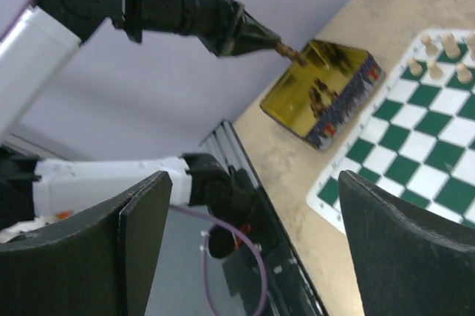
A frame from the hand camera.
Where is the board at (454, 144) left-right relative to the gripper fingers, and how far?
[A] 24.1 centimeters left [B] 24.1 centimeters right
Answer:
[B]
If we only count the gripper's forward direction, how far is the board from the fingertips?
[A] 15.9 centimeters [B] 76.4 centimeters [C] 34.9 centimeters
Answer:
[A]
